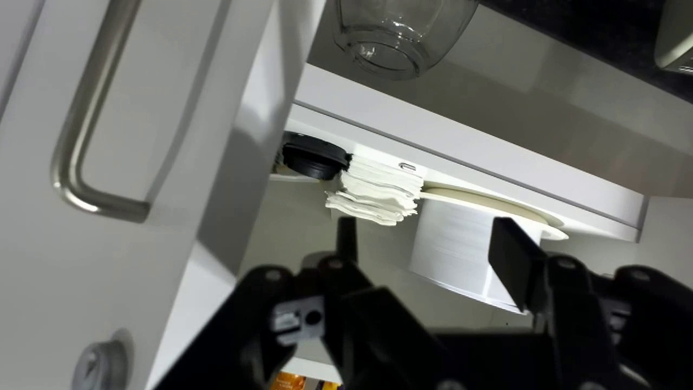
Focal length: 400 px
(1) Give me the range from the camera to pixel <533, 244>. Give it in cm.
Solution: Depth: 13.9 cm.
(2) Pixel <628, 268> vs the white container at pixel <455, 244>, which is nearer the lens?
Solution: That would be pixel <628, 268>.
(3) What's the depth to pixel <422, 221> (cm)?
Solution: That's 64.3 cm.
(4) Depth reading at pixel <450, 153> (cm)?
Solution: Around 51.3 cm.
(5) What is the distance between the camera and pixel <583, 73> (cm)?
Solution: Roughly 93.7 cm from the viewpoint.
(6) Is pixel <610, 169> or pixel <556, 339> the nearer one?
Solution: Pixel <556, 339> is nearer the lens.
